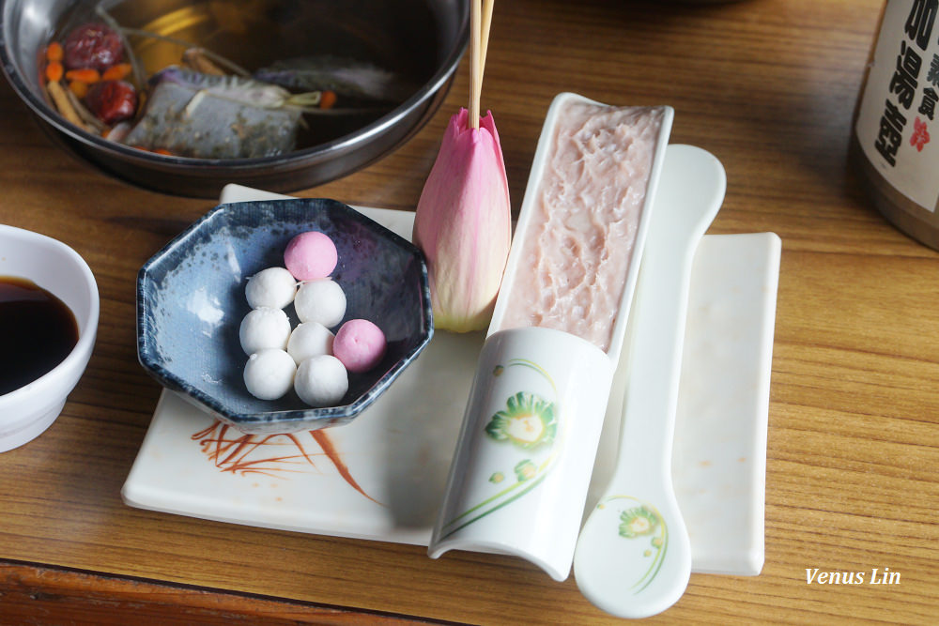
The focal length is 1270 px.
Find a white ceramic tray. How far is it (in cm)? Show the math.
Location: (432, 406)
Edge pixels: (122, 491), (765, 388)
Size in pixels = √((765 - 122)² + (491 - 388)²) = 651 px
Actual size ≈ 23.7 cm
Distance = focal length · actual size / size in pixels = 1270 · 23.7 / 651 = 46.2 cm
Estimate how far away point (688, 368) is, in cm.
48.5
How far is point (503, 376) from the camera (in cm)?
43.8
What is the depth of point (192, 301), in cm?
48.0
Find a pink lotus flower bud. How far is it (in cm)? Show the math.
Location: (466, 225)
Edge pixels: (460, 330), (468, 113)
Size in pixels = √((468 - 460)² + (330 - 113)²) = 217 px
Actual size ≈ 8.0 cm
Distance = focal length · actual size / size in pixels = 1270 · 8.0 / 217 = 46.8 cm
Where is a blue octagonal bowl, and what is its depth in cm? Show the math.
Location: (219, 306)
Edge pixels: (137, 326), (427, 283)
Size in pixels = √((427 - 137)² + (326 - 283)²) = 293 px
Actual size ≈ 11.1 cm
Distance = focal length · actual size / size in pixels = 1270 · 11.1 / 293 = 48.1 cm
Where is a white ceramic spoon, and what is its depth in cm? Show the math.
Location: (641, 476)
Edge pixels: (623, 615), (690, 145)
Size in pixels = √((690 - 623)² + (615 - 145)²) = 475 px
Actual size ≈ 16.9 cm
Distance = focal length · actual size / size in pixels = 1270 · 16.9 / 475 = 45.2 cm
